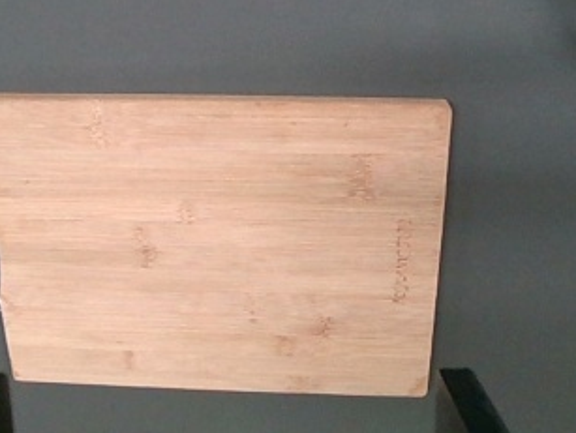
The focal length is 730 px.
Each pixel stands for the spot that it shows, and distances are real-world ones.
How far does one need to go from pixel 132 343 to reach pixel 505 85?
337 mm

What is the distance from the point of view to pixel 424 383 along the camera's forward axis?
57.8 centimetres

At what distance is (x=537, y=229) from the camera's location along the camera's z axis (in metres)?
0.527

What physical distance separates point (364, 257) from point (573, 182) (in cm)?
15.4

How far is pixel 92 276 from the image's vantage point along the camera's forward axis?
0.547m

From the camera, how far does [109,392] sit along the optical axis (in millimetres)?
608

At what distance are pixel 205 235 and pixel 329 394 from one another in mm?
169

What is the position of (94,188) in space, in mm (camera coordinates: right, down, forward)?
(-137, -21, 513)

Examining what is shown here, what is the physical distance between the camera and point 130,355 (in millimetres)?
577

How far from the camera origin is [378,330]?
557 mm

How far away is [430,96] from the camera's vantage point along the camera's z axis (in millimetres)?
486

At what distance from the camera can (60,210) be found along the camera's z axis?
0.523m

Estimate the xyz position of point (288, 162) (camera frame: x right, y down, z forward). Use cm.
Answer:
(0.0, -3.8, 49.7)

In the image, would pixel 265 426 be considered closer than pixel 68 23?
No

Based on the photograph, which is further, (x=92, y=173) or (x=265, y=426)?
(x=265, y=426)

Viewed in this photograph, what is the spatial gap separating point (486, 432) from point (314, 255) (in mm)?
401

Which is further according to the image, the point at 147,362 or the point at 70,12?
the point at 147,362

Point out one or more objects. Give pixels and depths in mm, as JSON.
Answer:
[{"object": "cutting board", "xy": [211, 246], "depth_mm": 530}]
